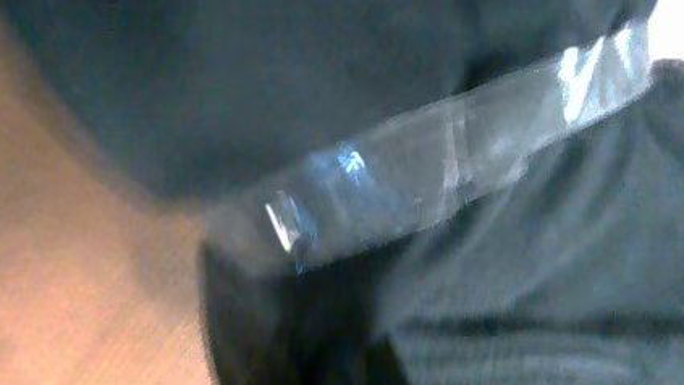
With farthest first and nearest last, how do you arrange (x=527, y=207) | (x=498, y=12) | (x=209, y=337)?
(x=209, y=337), (x=527, y=207), (x=498, y=12)

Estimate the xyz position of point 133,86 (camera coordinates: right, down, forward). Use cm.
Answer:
(-5.7, -2.9, 13.7)

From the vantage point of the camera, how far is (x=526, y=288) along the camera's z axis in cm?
16.6

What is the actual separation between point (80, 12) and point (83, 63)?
14 millimetres

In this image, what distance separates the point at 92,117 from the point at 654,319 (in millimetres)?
181

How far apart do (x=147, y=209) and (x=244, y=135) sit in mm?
41

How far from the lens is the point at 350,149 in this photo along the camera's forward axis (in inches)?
5.84

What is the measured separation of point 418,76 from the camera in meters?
0.139

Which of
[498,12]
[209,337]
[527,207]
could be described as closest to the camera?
[498,12]

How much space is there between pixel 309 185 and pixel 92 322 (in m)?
0.095

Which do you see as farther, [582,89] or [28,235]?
[28,235]

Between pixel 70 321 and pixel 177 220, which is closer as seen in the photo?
pixel 177 220

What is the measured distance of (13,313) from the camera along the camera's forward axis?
0.180 meters

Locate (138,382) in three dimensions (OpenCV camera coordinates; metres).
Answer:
(-0.075, 0.069, 0.190)

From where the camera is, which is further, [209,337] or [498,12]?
[209,337]

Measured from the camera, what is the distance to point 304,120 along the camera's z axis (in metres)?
0.145

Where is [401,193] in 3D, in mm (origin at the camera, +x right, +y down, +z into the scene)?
(17, 0, 150)

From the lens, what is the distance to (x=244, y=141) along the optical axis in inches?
5.78

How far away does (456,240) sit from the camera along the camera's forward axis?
154mm

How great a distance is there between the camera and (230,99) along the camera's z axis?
14.0cm

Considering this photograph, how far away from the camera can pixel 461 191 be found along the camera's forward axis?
149mm

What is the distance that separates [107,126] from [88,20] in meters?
0.029

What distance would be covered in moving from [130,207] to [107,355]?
6.3 centimetres
